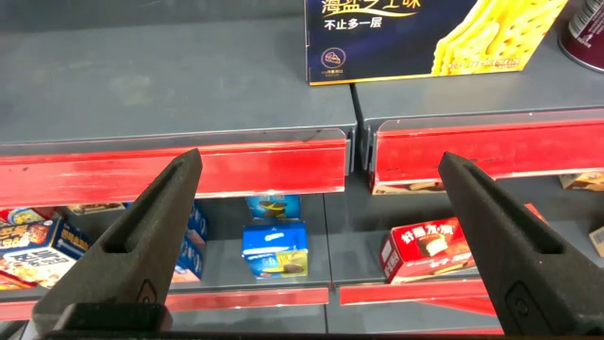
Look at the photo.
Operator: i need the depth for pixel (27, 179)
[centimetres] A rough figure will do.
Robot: Close to 21 cm.
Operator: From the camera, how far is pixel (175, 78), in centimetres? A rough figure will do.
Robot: Pixel (175, 78) sits about 24 cm away.
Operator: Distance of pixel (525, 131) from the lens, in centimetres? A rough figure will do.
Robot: I'd say 20 cm.
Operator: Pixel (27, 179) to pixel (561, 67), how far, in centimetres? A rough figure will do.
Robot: About 39 cm.
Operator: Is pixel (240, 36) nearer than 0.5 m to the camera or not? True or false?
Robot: True.
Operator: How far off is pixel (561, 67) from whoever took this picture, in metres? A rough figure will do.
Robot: It's about 0.23 m away.
